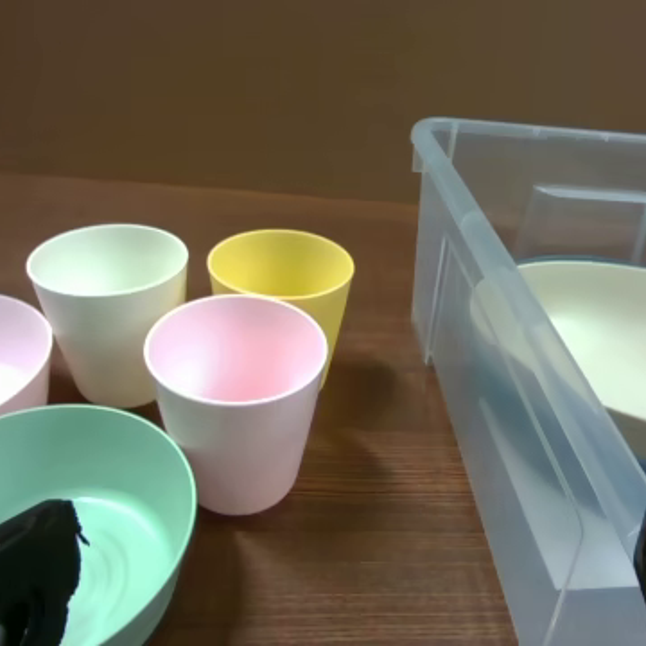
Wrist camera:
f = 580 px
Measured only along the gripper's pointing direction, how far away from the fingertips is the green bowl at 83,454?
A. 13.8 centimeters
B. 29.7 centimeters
A
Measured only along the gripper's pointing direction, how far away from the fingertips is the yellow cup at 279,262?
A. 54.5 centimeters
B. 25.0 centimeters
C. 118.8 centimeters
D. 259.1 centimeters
B
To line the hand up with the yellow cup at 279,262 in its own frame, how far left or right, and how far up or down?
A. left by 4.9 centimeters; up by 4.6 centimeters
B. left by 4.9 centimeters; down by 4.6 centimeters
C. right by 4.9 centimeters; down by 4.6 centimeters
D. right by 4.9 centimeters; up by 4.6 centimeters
B
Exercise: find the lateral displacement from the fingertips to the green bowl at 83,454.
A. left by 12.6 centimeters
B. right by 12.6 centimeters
A
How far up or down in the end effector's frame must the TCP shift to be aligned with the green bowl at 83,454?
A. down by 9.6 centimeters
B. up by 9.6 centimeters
A
